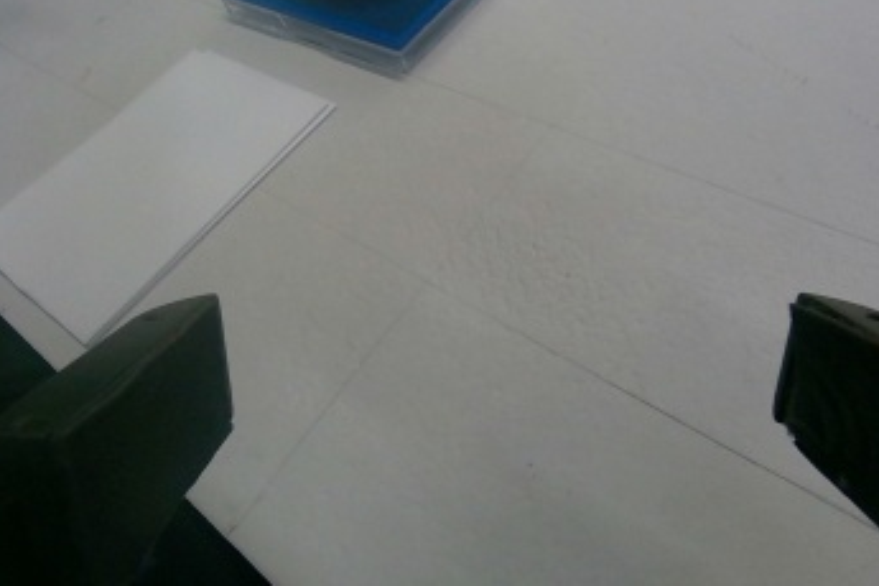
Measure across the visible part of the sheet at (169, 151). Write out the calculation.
Real size ~ 15.3 cm
Opposite edges: (26, 294), (253, 70)
Size in pixels = sqrt((253 - 26)**2 + (294 - 70)**2) = 319 px
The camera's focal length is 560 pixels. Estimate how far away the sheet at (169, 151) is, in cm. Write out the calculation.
Depth = focal length * real size / size in pixels = 560 * 15.3 / 319 = 26.9 cm
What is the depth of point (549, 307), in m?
0.197
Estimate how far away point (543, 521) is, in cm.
16.2
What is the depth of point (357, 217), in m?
0.232
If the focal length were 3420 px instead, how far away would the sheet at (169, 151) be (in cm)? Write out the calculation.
Depth = focal length * real size / size in pixels = 3420 * 15.3 / 319 = 164.0 cm
